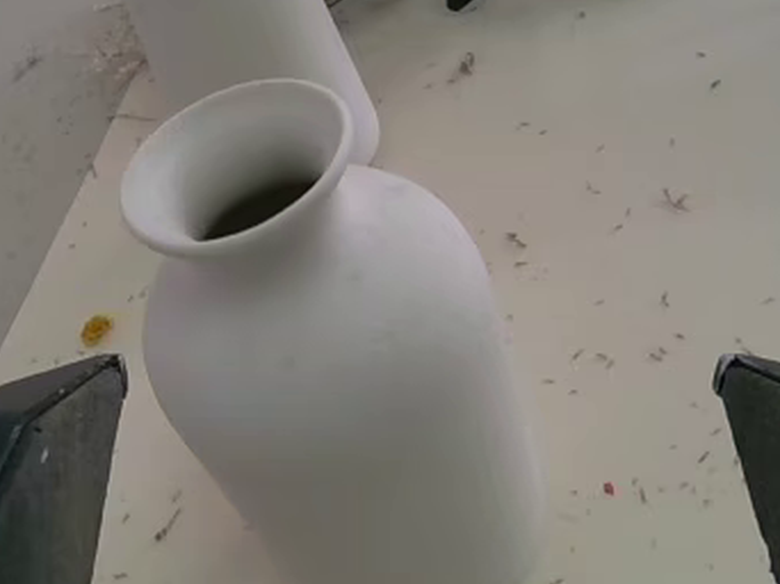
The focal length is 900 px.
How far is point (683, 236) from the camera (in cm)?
30.1
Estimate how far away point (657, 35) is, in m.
0.372
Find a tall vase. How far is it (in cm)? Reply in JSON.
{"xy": [327, 363], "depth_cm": 16.8}
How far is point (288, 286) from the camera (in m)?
0.163
